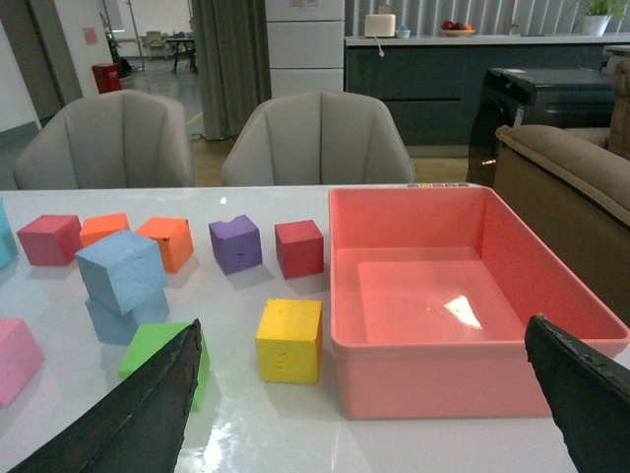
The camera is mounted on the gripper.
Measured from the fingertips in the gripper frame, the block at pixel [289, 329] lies 3.4 cm to the left, 20.1 cm down and 21.7 cm forward.
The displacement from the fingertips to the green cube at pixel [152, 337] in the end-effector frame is 16.7 cm to the left, 20.0 cm down and 20.4 cm forward.
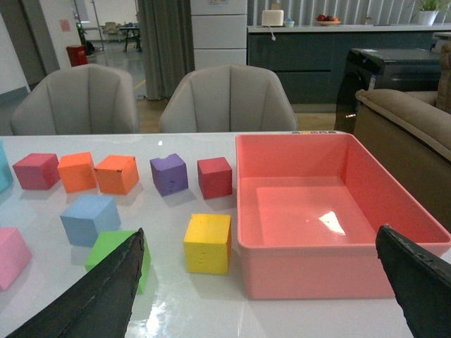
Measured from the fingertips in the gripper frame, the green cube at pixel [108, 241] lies 16.7 cm to the left, 20.0 cm down and 20.4 cm forward.
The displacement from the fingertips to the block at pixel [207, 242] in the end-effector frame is 3.3 cm to the left, 20.1 cm down and 20.4 cm forward.
